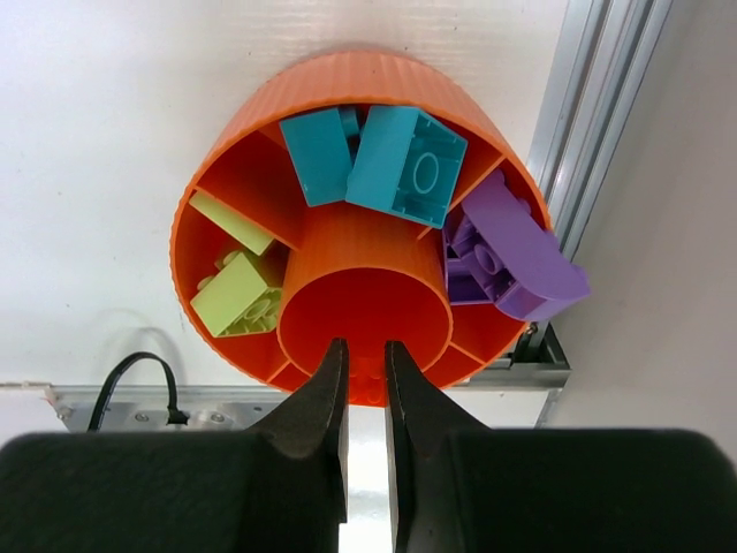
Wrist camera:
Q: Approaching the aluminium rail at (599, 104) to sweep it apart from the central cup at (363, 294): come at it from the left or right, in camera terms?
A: left
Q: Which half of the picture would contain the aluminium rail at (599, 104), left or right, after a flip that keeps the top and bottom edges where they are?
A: left
